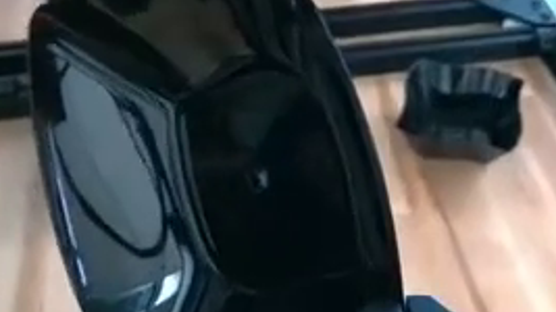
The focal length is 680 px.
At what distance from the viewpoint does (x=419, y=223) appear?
459mm

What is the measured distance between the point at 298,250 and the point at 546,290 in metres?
0.338

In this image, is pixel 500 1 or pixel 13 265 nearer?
pixel 13 265

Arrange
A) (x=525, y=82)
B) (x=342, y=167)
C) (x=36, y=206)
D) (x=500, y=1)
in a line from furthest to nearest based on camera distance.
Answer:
(x=500, y=1) → (x=525, y=82) → (x=36, y=206) → (x=342, y=167)

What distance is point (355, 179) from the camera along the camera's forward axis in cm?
11.9

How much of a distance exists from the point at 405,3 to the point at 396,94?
104mm

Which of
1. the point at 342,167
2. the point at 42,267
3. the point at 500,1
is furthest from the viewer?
the point at 500,1

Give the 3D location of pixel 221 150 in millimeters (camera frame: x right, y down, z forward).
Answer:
(-11, -1, 137)

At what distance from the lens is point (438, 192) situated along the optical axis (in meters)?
0.477

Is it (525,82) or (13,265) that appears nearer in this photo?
(13,265)

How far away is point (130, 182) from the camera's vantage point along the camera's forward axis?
150mm

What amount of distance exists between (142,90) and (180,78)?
0.033ft

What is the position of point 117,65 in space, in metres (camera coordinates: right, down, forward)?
(-0.033, -0.019, 0.149)

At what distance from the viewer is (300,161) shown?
0.127 m

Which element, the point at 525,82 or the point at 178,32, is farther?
the point at 525,82

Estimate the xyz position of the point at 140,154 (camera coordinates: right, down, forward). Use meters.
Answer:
(-0.028, 0.000, 0.148)

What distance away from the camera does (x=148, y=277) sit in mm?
149

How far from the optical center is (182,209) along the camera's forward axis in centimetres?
14.3

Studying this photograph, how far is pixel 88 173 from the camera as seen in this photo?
157 millimetres

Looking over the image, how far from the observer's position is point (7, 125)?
54.7 centimetres

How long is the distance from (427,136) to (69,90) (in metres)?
0.367

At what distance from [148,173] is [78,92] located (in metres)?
0.026

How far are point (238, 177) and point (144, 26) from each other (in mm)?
37
